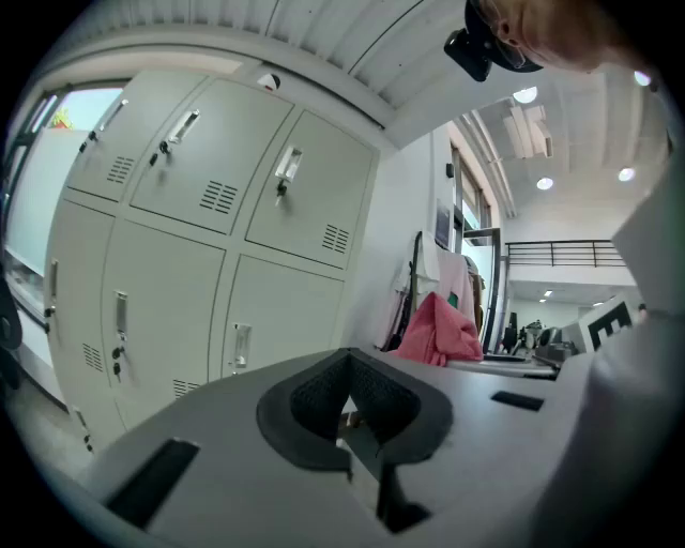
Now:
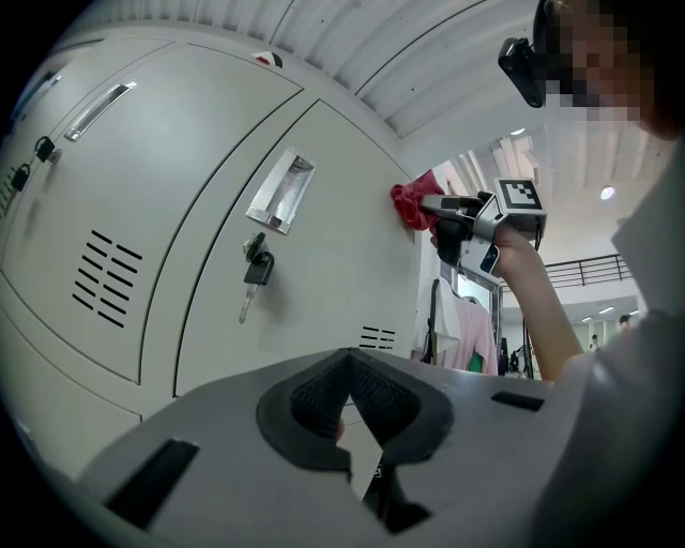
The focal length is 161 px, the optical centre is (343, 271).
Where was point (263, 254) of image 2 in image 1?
[283, 186]
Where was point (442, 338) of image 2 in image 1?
[423, 280]
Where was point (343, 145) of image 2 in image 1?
[318, 137]
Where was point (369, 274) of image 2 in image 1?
[331, 200]
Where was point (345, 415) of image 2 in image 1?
[317, 267]
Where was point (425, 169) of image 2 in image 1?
[417, 137]
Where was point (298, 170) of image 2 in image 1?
[295, 155]
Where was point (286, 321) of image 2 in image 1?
[291, 213]
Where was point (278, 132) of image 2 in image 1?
[284, 138]
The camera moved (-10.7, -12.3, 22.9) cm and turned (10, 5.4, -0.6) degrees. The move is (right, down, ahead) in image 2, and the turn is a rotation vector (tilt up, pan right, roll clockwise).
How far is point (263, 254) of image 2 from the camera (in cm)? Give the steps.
Match in image 1: (283, 186)
Lens distortion: too large to triangulate
Depth by eye ≈ 11.2 cm
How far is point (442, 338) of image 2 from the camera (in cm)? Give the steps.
Match in image 1: (423, 280)
Lens distortion: too large to triangulate
Depth by eye ≈ 71.4 cm
